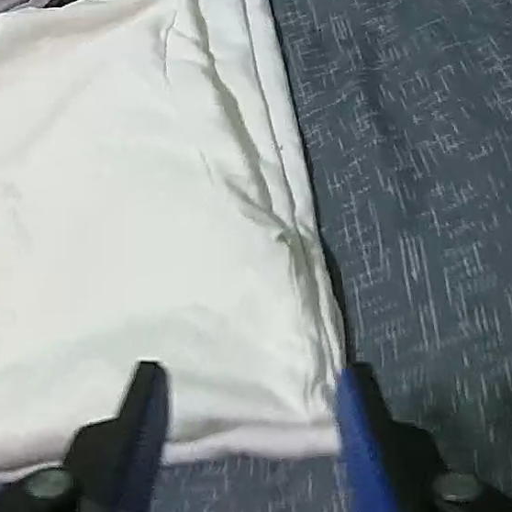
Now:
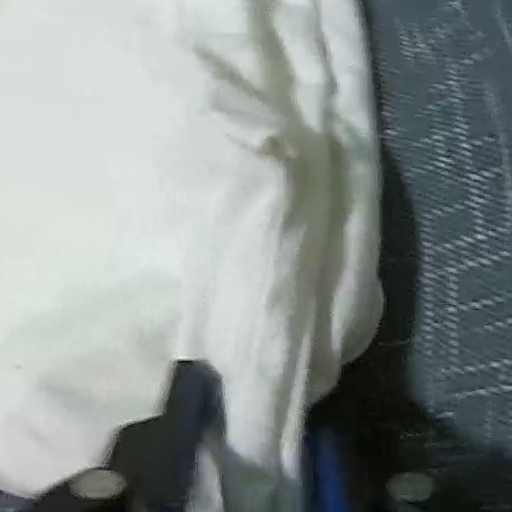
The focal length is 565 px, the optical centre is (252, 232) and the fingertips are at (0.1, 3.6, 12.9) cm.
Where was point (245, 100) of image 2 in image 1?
[258, 212]
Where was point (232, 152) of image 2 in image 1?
[259, 243]
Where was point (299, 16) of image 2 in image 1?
[273, 169]
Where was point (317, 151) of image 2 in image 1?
[296, 242]
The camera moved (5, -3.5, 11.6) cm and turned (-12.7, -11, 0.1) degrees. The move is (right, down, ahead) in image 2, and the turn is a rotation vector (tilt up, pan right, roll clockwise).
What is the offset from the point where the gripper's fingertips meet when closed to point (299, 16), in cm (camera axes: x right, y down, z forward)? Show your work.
Match in image 1: (273, 169)
Lens distortion: large, but it has little effect on this depth
Corrected for the turn = (273, 169) rotated by (12.7, 11, -0.1) degrees = (388, 33)
Shift in x = 388 - 299 = 89 px
Pixels from centre = 388 - 252 = 136 px
Depth = (focal length * move right - pixels from centre * move ahead) / shift = (565 * 5 - 136 * 11.6) / 89 = (2825 - 1577.6) / 89 = 1247.4 / 89 = 14.0 cm
Right of the camera: about 1.2 cm
Down from the camera: about -5.6 cm
Offset = (right, down, depth) - fingertips = (1.2, -5.6, 14.0) - (0.1, 3.6, 12.9) = (1.1, -9.2, 1.1) cm
Would the fingertips close on that exact spot? no
